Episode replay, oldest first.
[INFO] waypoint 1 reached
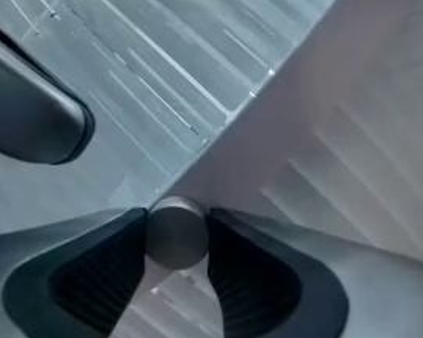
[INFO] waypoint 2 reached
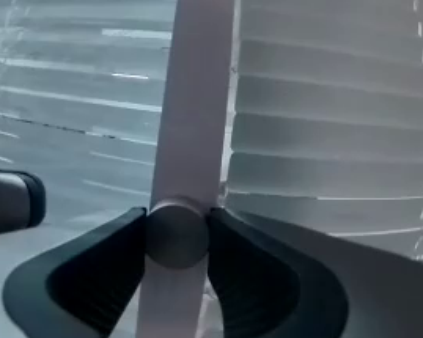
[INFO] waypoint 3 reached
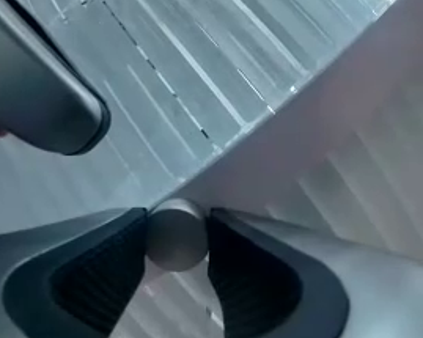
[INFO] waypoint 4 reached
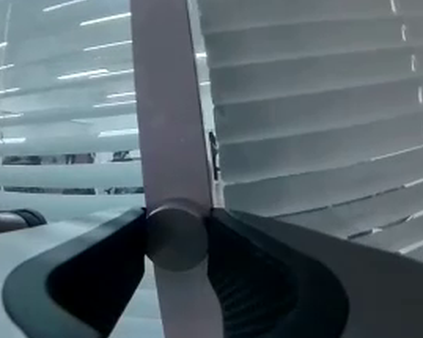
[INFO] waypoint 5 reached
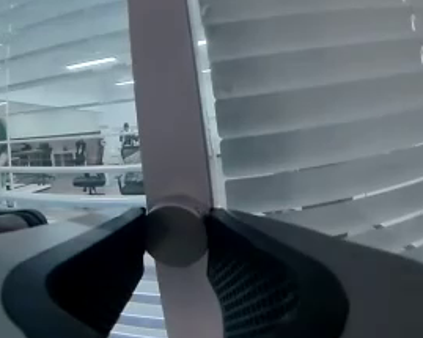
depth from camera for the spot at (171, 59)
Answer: 4.1 inches
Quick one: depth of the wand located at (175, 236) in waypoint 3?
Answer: 4.6 inches
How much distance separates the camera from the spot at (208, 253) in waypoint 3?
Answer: 4.8 inches
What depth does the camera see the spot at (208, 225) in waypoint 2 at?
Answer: 4.3 inches
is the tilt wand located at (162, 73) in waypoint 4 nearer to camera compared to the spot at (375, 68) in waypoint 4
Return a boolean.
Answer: true
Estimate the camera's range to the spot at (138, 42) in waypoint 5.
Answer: 4.0 inches
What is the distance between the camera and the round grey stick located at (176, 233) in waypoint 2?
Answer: 4.4 inches
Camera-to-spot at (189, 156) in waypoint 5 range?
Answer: 4.6 inches
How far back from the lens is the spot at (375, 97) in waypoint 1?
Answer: 5.6 inches
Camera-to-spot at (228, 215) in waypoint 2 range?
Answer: 3.9 inches
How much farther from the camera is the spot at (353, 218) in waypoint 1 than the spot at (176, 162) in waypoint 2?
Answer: 1.7 inches
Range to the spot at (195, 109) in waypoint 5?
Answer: 4.4 inches
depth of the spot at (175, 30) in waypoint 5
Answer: 4.0 inches
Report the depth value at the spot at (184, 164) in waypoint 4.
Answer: 4.4 inches
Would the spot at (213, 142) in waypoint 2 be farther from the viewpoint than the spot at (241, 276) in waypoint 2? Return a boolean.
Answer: true
